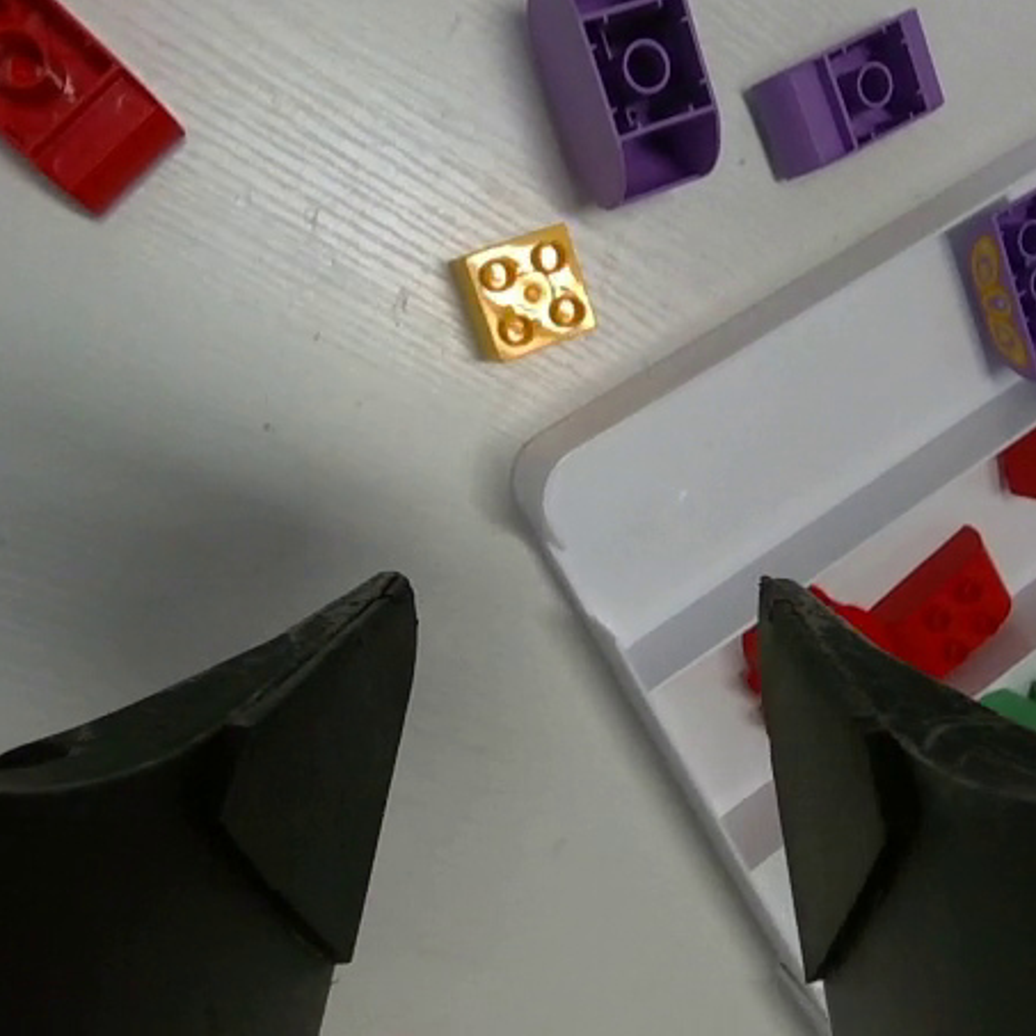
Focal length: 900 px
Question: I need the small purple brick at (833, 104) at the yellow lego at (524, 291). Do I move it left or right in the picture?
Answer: left

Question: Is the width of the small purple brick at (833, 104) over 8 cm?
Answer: No.

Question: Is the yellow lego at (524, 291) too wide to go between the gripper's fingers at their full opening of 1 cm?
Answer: Yes.

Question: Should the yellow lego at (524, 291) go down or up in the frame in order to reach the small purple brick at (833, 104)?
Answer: up

